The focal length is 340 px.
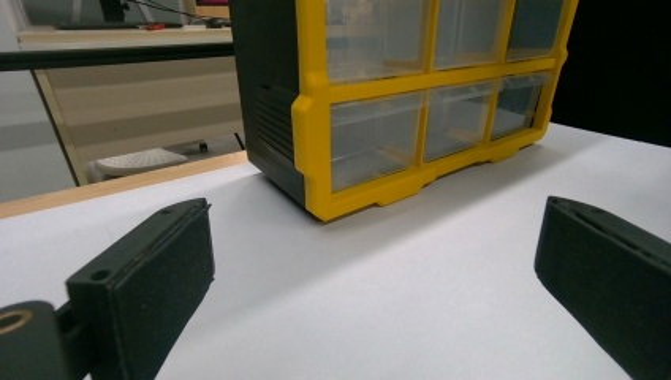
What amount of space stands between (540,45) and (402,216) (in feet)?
0.982

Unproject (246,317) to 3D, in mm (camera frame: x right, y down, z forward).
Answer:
(-57, 80, 217)

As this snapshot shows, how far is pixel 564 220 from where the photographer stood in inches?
3.38

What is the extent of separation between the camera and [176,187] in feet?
1.246

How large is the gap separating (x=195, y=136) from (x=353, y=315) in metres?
1.454

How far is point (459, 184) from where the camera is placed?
1.258 feet

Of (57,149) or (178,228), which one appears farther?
(57,149)

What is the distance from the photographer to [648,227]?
0.307 meters

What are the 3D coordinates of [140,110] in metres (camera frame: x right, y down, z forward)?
(-0.761, -0.312, 1.326)

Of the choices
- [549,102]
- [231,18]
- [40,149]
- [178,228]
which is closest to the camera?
[178,228]

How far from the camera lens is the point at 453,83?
1.117 feet

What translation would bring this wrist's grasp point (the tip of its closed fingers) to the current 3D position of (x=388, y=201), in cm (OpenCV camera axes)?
(4.2, 0.4, 22.5)

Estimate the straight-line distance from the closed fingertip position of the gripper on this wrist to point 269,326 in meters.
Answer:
0.133

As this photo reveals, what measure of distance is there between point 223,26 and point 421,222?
140.0cm

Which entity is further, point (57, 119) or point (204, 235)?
point (57, 119)

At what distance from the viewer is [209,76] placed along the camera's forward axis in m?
1.439

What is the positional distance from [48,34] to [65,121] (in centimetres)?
29.5

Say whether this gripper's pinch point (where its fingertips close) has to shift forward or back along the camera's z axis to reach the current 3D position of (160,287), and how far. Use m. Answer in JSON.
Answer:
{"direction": "back", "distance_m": 0.045}

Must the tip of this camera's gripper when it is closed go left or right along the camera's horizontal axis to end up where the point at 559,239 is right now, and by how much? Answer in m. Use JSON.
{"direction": "right", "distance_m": 0.048}

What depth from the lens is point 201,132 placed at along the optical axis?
1.504 metres

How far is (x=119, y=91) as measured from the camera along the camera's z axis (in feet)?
4.134

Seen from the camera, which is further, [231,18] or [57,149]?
[57,149]

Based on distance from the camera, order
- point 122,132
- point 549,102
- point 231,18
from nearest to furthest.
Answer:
point 231,18
point 549,102
point 122,132

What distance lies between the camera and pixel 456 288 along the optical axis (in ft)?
0.783

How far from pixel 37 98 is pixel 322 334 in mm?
1323

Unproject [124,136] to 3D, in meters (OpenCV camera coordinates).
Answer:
(-0.822, -0.207, 1.324)

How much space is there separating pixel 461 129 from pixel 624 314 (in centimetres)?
35.0
